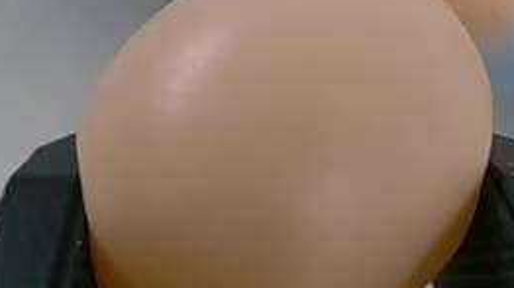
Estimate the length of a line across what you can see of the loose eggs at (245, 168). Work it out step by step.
Physical size ≈ 4.0 cm
Endpoints: (84, 193), (493, 131)
Size in pixels = sqrt((493 - 84)^2 + (193 - 131)^2) = 414 px
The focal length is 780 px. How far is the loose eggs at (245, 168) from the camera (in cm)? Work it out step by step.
Depth = focal length * physical size / size in pixels = 780 * 4.0 / 414 = 7.5 cm
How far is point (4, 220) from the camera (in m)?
0.069
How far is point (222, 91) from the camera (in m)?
0.071
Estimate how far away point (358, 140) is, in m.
0.070
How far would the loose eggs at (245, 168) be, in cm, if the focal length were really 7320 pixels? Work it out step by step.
Depth = focal length * physical size / size in pixels = 7320 * 4.0 / 414 = 70.7 cm
